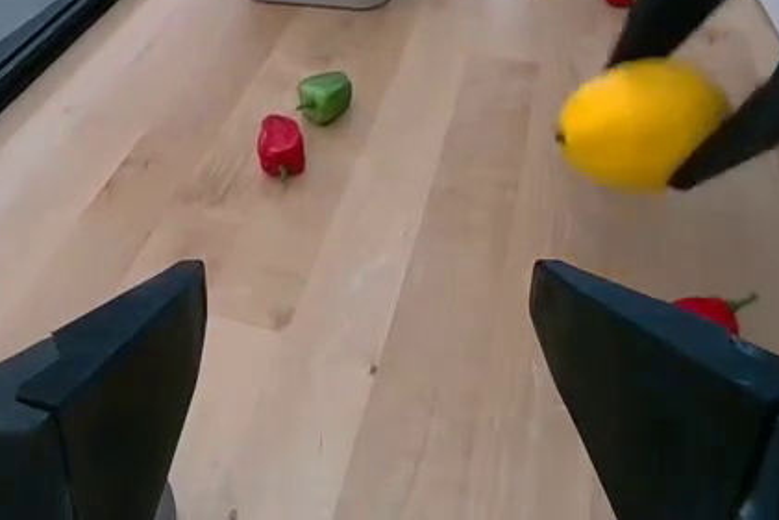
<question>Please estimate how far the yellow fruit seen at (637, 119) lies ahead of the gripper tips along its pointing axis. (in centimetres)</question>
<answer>About 13.3 centimetres.</answer>
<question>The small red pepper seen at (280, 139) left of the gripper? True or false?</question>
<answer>True.</answer>
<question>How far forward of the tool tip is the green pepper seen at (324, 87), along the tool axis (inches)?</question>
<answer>About 11.2 inches.</answer>
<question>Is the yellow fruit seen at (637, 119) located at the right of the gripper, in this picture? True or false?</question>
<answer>True.</answer>
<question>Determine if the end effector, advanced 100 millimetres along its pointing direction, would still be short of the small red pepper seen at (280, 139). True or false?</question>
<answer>True.</answer>
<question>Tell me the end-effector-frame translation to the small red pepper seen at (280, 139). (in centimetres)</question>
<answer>Left: 3.2 centimetres, down: 3.4 centimetres and forward: 24.4 centimetres.</answer>
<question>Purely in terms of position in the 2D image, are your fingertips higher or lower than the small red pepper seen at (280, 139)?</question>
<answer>Lower.</answer>
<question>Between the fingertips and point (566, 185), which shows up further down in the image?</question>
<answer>The fingertips.</answer>
